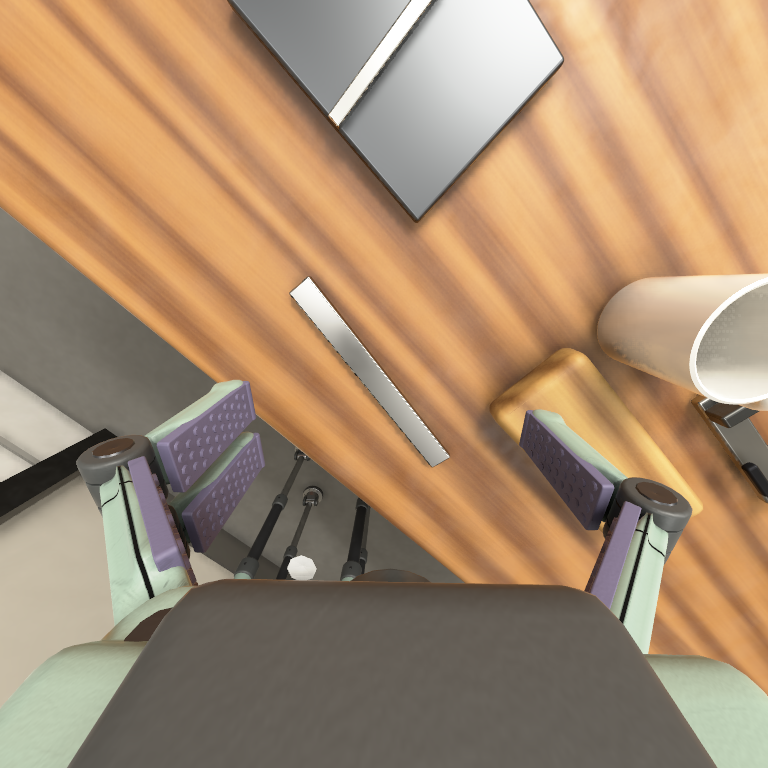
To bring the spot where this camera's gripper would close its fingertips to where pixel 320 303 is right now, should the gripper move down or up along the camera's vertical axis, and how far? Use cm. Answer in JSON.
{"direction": "up", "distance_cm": 8.8}

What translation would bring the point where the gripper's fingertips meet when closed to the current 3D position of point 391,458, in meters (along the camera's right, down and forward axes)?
(0.006, 0.061, 0.175)

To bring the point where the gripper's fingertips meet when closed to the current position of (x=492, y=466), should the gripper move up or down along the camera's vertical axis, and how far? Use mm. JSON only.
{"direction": "down", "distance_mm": 69}

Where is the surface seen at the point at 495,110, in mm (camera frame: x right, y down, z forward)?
(75, -184, 193)

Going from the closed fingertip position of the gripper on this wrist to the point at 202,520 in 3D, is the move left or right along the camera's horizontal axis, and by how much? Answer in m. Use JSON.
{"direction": "left", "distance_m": 0.062}

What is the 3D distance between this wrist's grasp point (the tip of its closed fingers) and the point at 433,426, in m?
0.169

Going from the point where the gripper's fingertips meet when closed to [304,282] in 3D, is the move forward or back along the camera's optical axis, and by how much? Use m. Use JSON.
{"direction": "forward", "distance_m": 0.109}

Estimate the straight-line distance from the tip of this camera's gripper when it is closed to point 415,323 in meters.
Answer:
0.147

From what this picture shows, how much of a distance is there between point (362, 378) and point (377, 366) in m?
0.018

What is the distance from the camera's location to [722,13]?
7.13 inches

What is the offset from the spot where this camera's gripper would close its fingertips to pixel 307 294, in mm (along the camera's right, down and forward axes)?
(-67, -95, 112)

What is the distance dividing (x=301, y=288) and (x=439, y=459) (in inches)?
8.27

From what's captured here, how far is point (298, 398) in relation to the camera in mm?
286

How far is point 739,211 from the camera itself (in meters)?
0.217

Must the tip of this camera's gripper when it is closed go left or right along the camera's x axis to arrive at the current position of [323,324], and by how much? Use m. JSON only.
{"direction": "left", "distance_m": 0.056}

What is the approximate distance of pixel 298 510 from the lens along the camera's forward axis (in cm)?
144.0

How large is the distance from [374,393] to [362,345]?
0.155 ft

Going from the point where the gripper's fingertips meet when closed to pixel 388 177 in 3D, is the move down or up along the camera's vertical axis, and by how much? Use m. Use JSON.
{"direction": "up", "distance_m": 0.170}

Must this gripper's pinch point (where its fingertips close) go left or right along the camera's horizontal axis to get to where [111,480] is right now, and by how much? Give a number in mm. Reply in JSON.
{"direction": "left", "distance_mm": 70}

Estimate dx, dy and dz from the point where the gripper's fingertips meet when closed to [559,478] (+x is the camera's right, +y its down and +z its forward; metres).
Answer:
(0.061, 0.015, -0.028)
